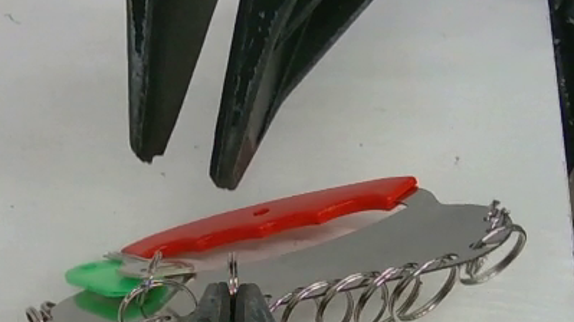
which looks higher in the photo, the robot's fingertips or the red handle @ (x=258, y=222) the red handle @ (x=258, y=222)
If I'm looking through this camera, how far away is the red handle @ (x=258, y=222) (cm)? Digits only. 21
